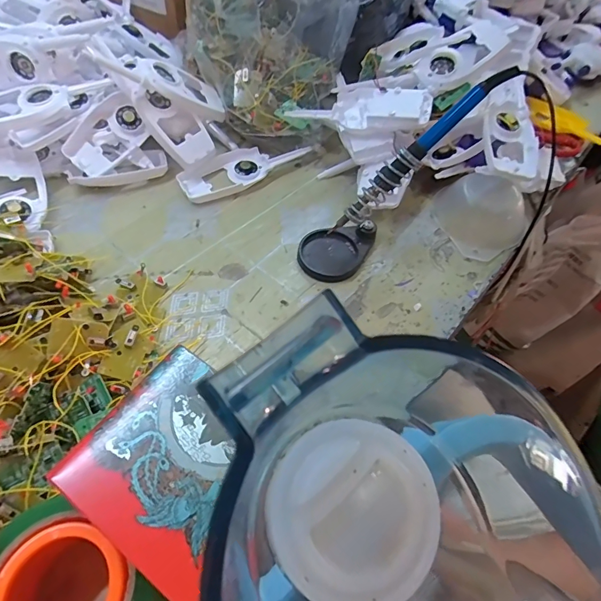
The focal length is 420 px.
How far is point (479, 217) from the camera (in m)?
0.45
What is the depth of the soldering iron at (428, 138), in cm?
39.0
